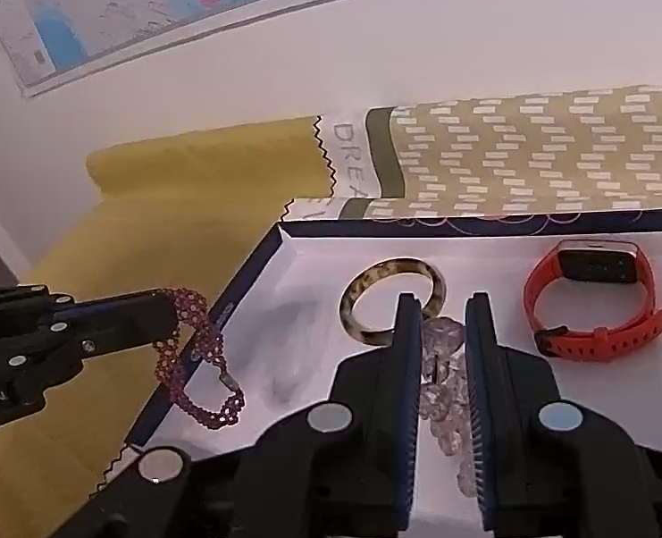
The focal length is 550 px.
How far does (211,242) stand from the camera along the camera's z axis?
0.47 metres

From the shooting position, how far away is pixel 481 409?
0.09 metres

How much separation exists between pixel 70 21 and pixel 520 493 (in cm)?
68.4

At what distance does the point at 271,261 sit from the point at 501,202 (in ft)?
0.56

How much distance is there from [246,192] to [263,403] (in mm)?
258

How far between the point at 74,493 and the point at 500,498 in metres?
0.33

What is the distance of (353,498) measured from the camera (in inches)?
2.86

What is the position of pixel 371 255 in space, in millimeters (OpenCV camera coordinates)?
(26, -9, 354)

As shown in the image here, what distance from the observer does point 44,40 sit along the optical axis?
62.7cm

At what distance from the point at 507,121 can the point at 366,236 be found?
125 millimetres

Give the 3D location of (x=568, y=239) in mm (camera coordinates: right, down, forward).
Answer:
(120, -13, 260)

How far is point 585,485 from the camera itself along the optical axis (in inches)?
2.51

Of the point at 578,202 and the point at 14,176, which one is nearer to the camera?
the point at 578,202

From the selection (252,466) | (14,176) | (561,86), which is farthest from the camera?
(14,176)

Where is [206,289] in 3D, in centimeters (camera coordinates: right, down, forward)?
(-9.6, 1.7, 41.7)

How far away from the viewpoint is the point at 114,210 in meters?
0.62

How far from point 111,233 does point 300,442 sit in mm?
548

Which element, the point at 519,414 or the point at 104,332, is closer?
the point at 519,414

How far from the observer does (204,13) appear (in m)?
0.45

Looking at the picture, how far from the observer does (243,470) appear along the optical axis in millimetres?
73

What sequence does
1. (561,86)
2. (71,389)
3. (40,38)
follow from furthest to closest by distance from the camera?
(40,38) > (71,389) > (561,86)

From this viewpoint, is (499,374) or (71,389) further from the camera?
(71,389)

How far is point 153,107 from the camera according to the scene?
1.942 feet
